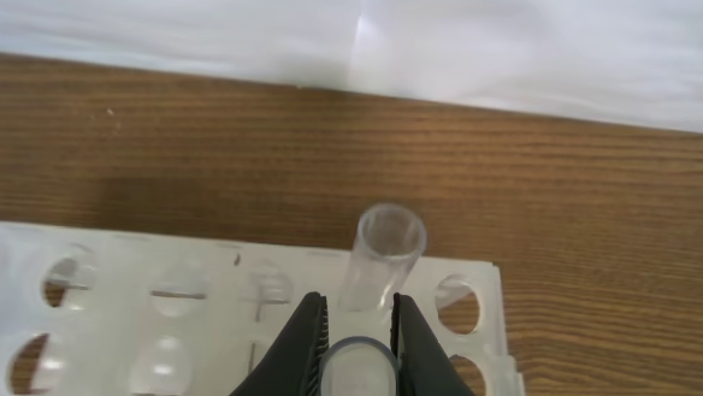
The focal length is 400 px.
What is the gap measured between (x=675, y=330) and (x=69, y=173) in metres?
0.367

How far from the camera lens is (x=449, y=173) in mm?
258

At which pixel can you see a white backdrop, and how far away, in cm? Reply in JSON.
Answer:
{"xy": [518, 37], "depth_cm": 23.3}

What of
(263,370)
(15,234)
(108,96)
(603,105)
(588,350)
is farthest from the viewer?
(603,105)

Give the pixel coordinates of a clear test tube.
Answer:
(359, 378)

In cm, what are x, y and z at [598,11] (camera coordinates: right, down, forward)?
(13.8, -10.4, 21.6)

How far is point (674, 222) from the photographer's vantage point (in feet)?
0.862

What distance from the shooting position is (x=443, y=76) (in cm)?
26.1

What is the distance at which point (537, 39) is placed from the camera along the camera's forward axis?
23.4 centimetres

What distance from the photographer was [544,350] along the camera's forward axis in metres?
0.215

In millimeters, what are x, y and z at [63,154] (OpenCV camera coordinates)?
(-169, -25, 233)

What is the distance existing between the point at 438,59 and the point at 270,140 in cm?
11.9

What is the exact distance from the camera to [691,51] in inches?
9.30

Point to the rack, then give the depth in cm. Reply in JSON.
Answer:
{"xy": [146, 320], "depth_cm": 12.1}

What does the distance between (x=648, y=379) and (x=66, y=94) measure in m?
0.384

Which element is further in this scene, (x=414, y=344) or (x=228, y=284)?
(x=228, y=284)

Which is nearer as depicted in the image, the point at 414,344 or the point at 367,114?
the point at 414,344

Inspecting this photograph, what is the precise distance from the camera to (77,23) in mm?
236

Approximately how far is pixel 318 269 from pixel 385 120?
0.165 meters

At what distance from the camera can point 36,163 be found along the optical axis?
22.9cm
